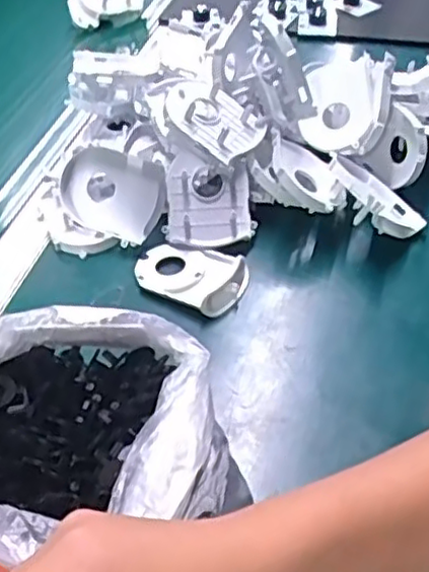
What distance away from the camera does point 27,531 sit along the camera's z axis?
33.3 centimetres

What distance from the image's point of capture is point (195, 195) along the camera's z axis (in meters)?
0.553

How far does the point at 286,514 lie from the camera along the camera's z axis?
0.292 metres

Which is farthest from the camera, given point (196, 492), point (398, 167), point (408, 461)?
point (398, 167)

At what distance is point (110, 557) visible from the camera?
0.813ft

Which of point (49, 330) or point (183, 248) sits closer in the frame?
point (49, 330)

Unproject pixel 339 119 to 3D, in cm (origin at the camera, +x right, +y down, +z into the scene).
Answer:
(10.7, -14.4, 61.5)

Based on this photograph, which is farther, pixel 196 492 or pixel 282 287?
pixel 282 287

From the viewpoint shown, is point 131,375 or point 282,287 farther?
point 282,287

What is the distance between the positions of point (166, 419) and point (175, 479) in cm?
4.0

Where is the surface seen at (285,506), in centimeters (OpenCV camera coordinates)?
(3.0, 9.3, 29.7)

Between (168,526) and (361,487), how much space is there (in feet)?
0.297

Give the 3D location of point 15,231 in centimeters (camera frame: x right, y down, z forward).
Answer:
(-17.1, -4.7, 60.5)

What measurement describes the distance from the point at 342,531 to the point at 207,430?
0.119 metres

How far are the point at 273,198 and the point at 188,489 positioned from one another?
0.271 meters

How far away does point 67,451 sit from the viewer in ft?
1.345

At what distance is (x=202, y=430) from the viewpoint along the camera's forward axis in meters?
0.392

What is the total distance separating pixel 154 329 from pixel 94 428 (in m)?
0.075

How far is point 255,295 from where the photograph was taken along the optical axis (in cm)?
52.2

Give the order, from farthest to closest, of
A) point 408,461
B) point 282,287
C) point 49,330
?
point 282,287
point 49,330
point 408,461

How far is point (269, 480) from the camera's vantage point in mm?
413

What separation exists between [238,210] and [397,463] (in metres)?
0.275

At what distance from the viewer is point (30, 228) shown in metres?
0.595
